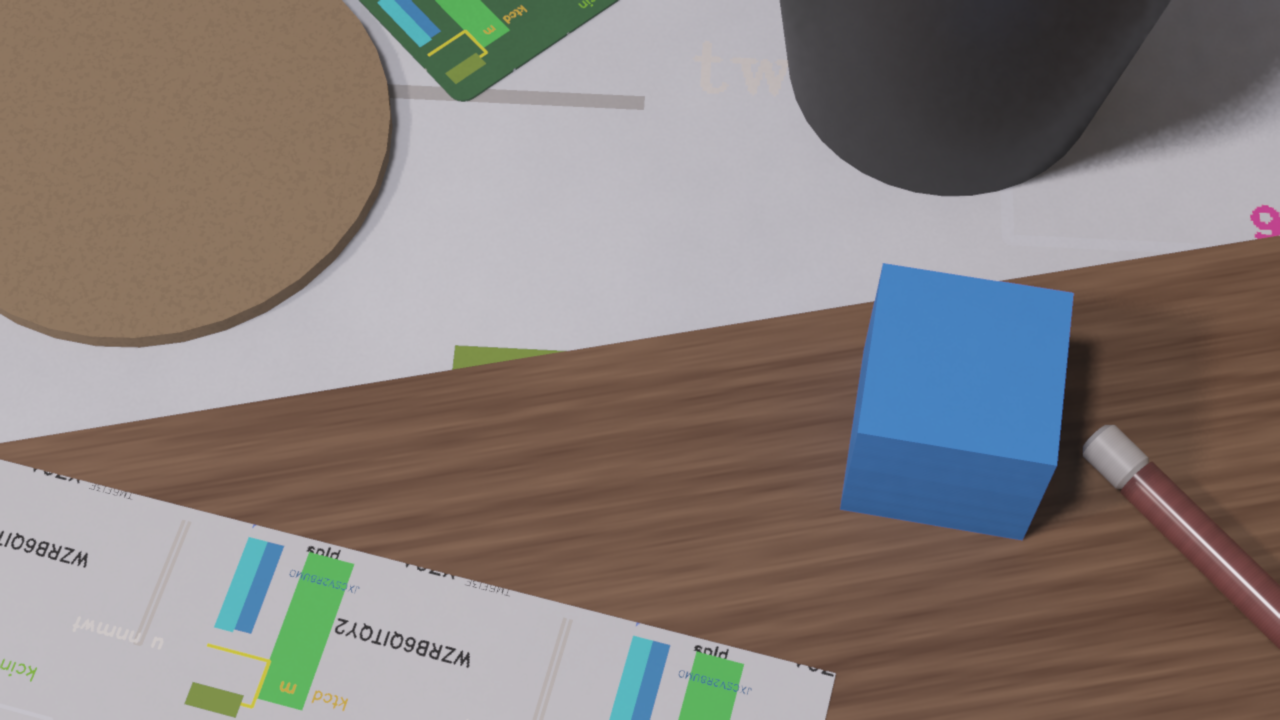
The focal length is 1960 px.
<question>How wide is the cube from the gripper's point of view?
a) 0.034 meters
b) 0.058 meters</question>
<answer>a</answer>
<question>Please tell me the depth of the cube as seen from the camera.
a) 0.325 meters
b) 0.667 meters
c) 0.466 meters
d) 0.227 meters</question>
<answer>a</answer>
